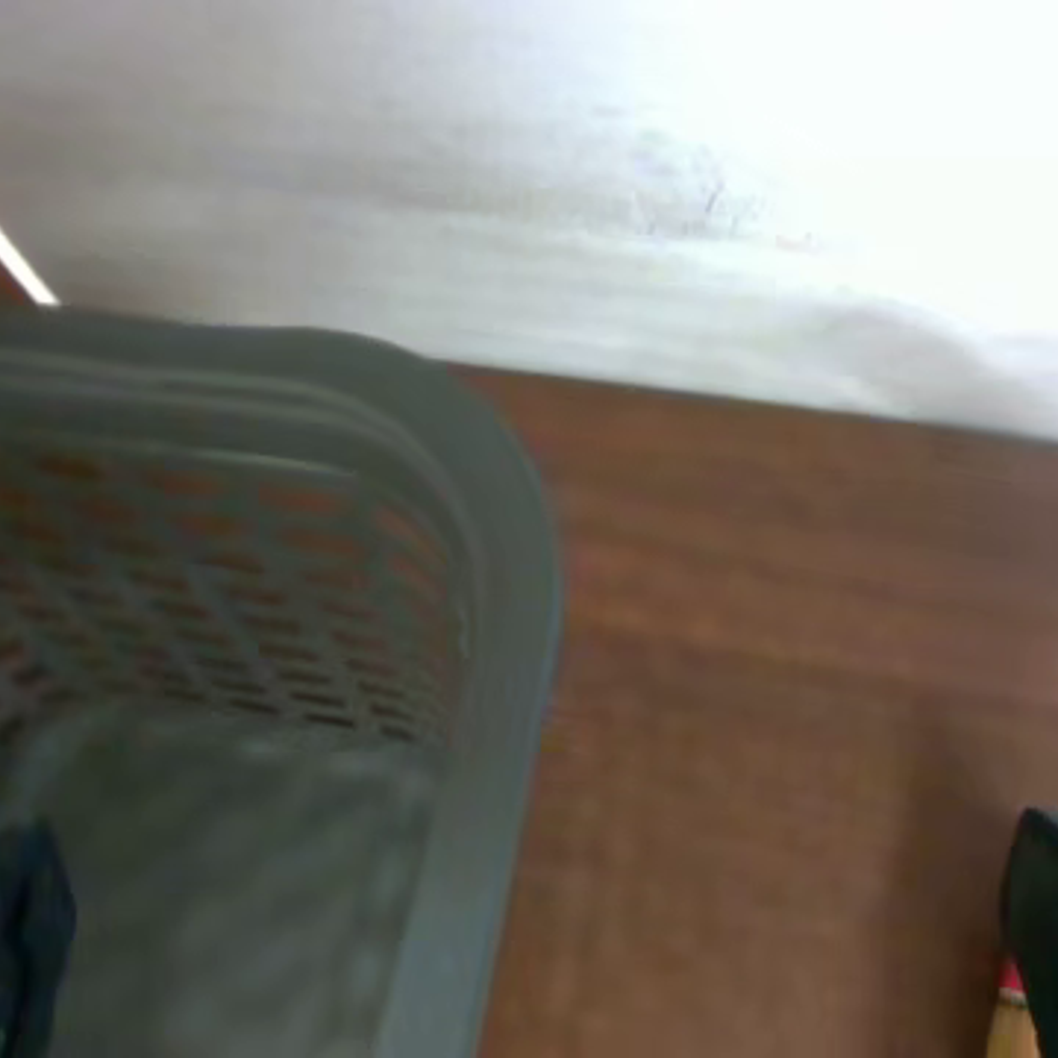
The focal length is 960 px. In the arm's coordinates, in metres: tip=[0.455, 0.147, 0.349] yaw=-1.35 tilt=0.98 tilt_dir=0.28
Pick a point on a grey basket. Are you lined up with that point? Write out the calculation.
Grey basket: at (101, 571)
Spot straight below the gripper: (607, 1026)
Offset right in the picture ≈ -0.167 m
Offset up in the picture ≈ 0.132 m
Picture right, in the arm's axes = (cos(yaw), sin(yaw)) = (cos(-1.35), sin(-1.35)) = (0.219, -0.976)
Picture up, in the arm's axes = (-sin(yaw), cos(yaw)) = (0.976, 0.219)
Move = offset right · picture right + offset up · picture up = -0.167 · (0.219, -0.976) + 0.132 · (0.976, 0.219) = (0.092, 0.192) m
Goal = tip + move = (0.455, 0.147) + (0.092, 0.192) = (0.547, 0.339) m
Distance to move = √(0.092² + 0.192²) = 0.213 m
Lined up (within 0.02 m)? 0.213 ≥ 0.02, so no
